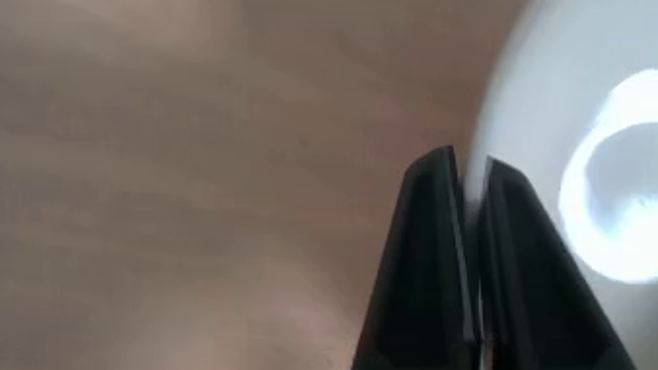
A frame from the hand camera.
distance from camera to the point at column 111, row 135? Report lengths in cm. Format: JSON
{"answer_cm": 15.5}
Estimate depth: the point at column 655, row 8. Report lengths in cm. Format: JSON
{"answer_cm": 13.5}
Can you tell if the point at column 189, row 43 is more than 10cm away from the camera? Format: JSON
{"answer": true}
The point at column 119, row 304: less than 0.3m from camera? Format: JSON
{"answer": true}
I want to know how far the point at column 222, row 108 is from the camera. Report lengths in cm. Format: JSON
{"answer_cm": 16.6}
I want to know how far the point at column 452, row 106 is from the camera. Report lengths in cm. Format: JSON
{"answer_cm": 18.8}
